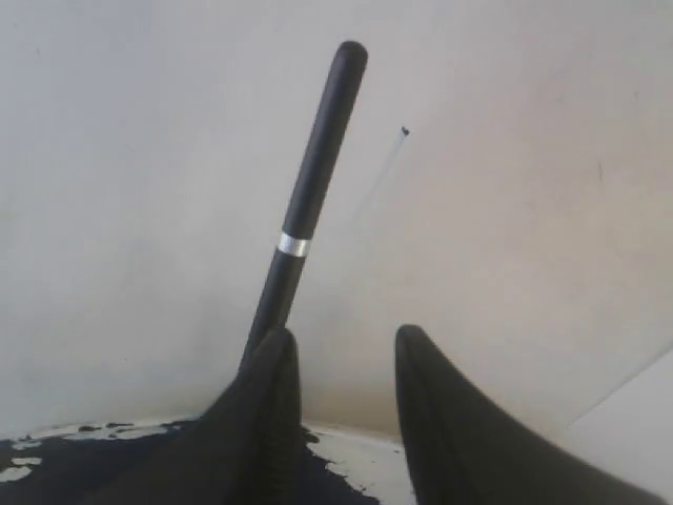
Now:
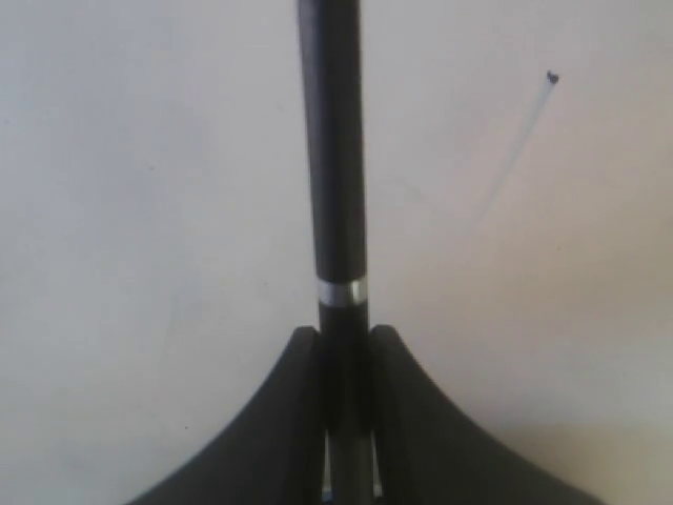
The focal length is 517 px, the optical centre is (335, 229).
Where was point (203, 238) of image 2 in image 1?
[164, 213]
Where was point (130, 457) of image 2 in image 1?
[78, 383]
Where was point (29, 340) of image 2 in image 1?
[21, 273]
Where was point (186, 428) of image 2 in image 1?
[126, 364]
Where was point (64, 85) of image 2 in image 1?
[88, 94]
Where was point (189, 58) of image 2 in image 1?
[175, 90]
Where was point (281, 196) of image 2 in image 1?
[223, 191]
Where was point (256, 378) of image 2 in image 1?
[186, 328]
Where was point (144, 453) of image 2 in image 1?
[89, 382]
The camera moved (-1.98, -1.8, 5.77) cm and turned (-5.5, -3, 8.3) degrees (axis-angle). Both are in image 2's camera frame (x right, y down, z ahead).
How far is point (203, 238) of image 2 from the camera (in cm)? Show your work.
In image 1: (164, 213)
Lens distortion: small
With the camera's turn undone = (164, 213) rotated by (5.5, 3, -8.3) degrees = (189, 187)
Shift in y = 187 - 238 = -51 px
Pixels from centre = 187 - 229 = -42 px
Depth = (focal length × move down - pixels from centre × move ahead) / shift = (517 × (-1.8) - (-42) × 5.77) / (-51) = (-930.6 - (-242.34)) / (-51) = -688.26 / (-51) = 13.5 cm
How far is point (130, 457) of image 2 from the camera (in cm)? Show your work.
In image 1: (78, 383)
Lens distortion: small
With the camera's turn undone = (78, 383) rotated by (5.5, 3, -8.3) degrees = (137, 359)
Shift in y = 359 - 457 = -98 px
Pixels from centre = 359 - 229 = 130 px
Depth = (focal length × move down - pixels from centre × move ahead) / shift = (517 × (-1.8) - 130 × 5.77) / (-98) = (-930.6 - 750.1) / (-98) = -1680.7 / (-98) = 17.2 cm
